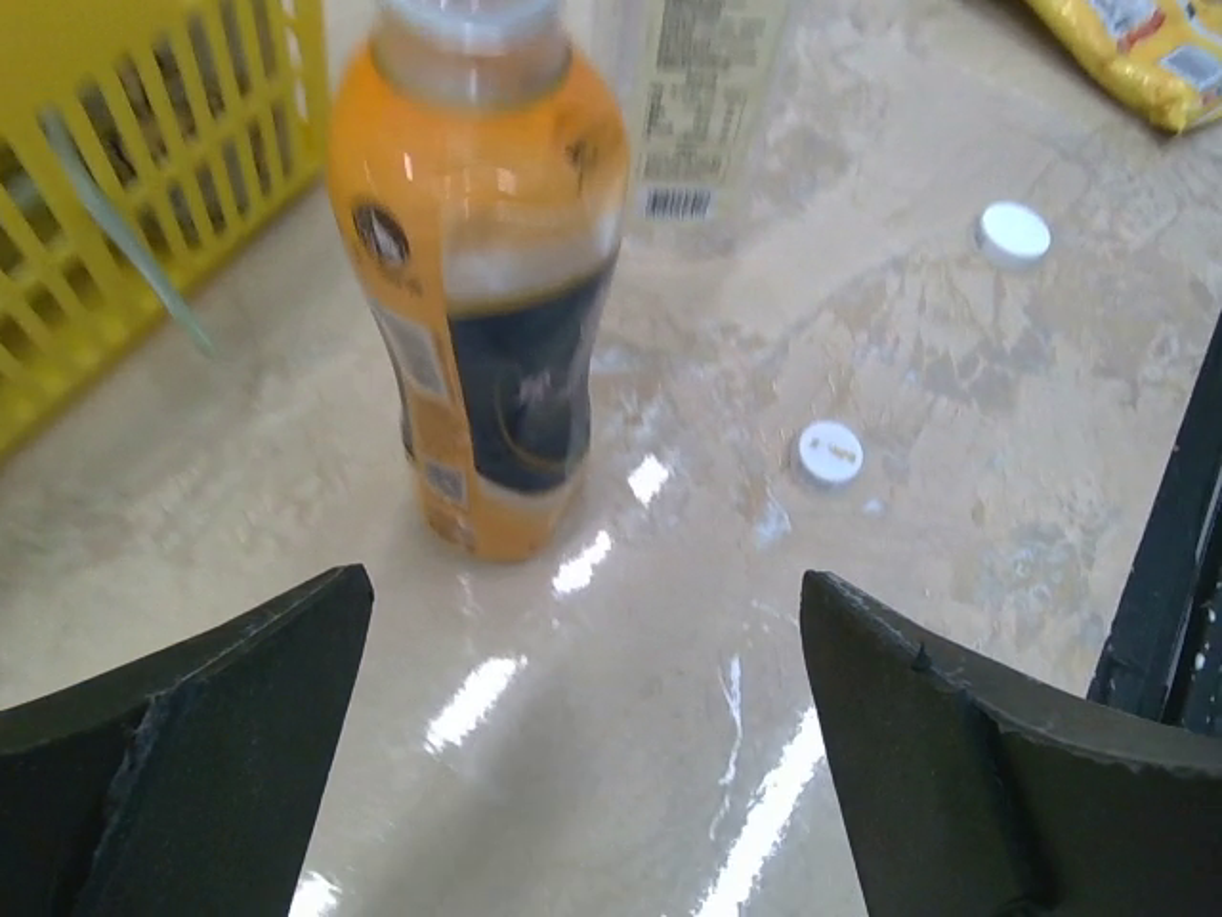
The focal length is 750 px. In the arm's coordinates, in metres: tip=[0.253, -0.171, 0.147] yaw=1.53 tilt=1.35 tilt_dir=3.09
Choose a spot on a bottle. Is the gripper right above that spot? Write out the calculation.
Bottle: at (478, 163)
Where the gripper would land: (567, 717)
Offset right in the picture: about -0.022 m
Offset up in the picture: about 0.059 m
Picture right, in the arm's axes = (cos(yaw), sin(yaw)) = (cos(1.53), sin(1.53)) = (0.041, 0.999)
Picture up, in the arm's axes = (-sin(yaw), cos(yaw)) = (-0.999, 0.041)
Move = offset right * picture right + offset up * picture up = -0.022 * (0.041, 0.999) + 0.059 * (-0.999, 0.041) = (-0.060, -0.020) m
Target = tip + move = (0.253, -0.171) + (-0.060, -0.020) = (0.193, -0.191) m
Distance to move = sqrt((-0.060)^2 + (-0.020)^2) = 0.063 m
Lined up (within 0.02 m)? 0.063 >= 0.02, so no
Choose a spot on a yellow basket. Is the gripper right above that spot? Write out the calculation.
Yellow basket: at (188, 104)
Where the gripper would land: (567, 717)
Offset right in the picture: about -0.145 m
Offset up in the picture: about 0.190 m
Picture right, in the arm's axes = (cos(yaw), sin(yaw)) = (cos(1.53), sin(1.53)) = (0.041, 0.999)
Picture up, in the arm's axes = (-sin(yaw), cos(yaw)) = (-0.999, 0.041)
Move = offset right * picture right + offset up * picture up = -0.145 * (0.041, 0.999) + 0.190 * (-0.999, 0.041) = (-0.196, -0.137) m
Target = tip + move = (0.253, -0.171) + (-0.196, -0.137) = (0.057, -0.308) m
Distance to move = sqrt((-0.196)^2 + (-0.137)^2) = 0.239 m
Lined up (within 0.02 m)? 0.239 >= 0.02, so no
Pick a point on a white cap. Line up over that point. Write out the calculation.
White cap: at (1012, 234)
Where the gripper would land: (567, 717)
Offset right in the picture: about 0.231 m
Offset up in the picture: about 0.252 m
Picture right, in the arm's axes = (cos(yaw), sin(yaw)) = (cos(1.53), sin(1.53)) = (0.041, 0.999)
Picture up, in the arm's axes = (-sin(yaw), cos(yaw)) = (-0.999, 0.041)
Move = offset right * picture right + offset up * picture up = 0.231 * (0.041, 0.999) + 0.252 * (-0.999, 0.041) = (-0.242, 0.241) m
Target = tip + move = (0.253, -0.171) + (-0.242, 0.241) = (0.011, 0.070) m
Distance to move = sqrt((-0.242)^2 + 0.241^2) = 0.342 m
Lined up before moving (within 0.02 m)? 0.342 >= 0.02, so no
